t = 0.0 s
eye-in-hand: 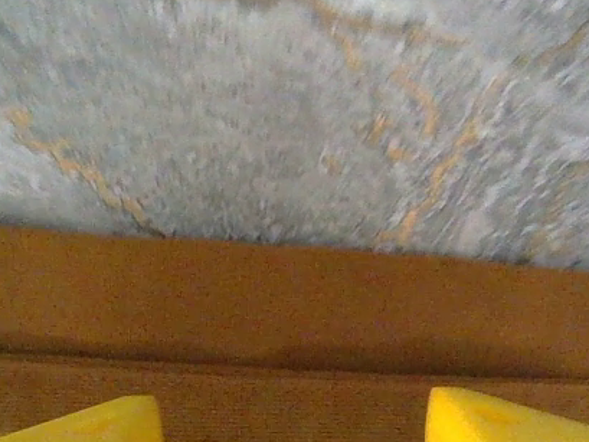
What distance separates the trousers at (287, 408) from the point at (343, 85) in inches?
The distance is about 2.6in.

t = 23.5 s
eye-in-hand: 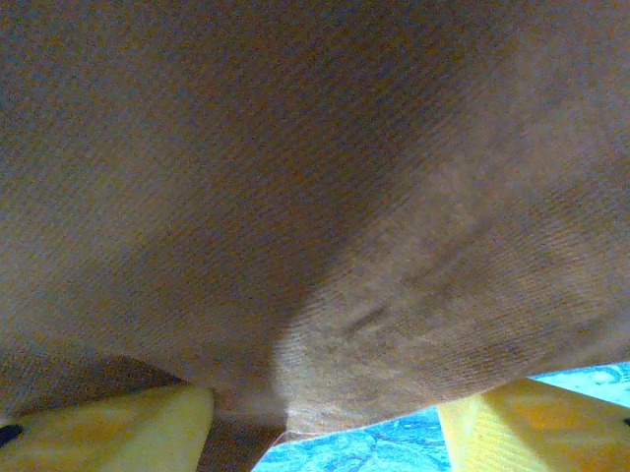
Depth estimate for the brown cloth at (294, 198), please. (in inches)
2.4in, roughly.

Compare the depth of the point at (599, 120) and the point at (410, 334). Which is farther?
The point at (410, 334).

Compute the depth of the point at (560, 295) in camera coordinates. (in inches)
Maybe 2.8in.

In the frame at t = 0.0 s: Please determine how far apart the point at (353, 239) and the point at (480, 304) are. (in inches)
I get 1.2in.

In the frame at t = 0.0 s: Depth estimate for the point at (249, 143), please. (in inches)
Somewhere near 4.5in.

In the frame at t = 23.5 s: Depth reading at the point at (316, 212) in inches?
I'd say 2.5in.

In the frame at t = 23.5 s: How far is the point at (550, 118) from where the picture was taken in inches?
The depth is 2.3in.

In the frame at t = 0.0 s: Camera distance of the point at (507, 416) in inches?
About 3.2in from the camera.

